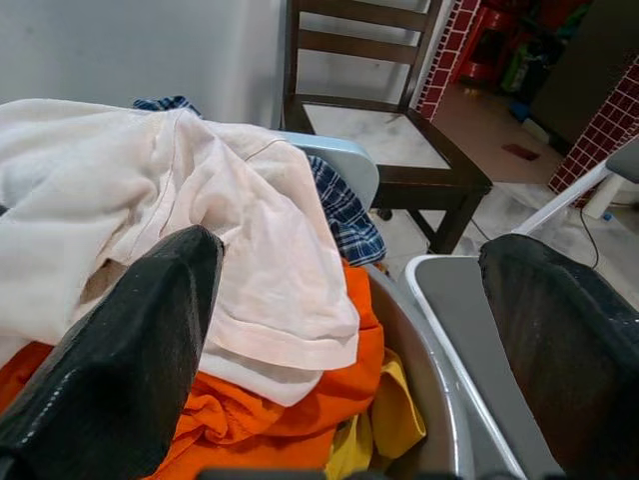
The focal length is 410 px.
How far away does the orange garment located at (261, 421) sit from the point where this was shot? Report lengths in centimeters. 18.2 cm
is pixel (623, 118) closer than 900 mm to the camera no
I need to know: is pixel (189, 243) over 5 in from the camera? no
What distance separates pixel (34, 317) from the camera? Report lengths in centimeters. 13.8 cm
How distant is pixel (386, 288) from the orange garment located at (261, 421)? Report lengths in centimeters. 17.9 cm
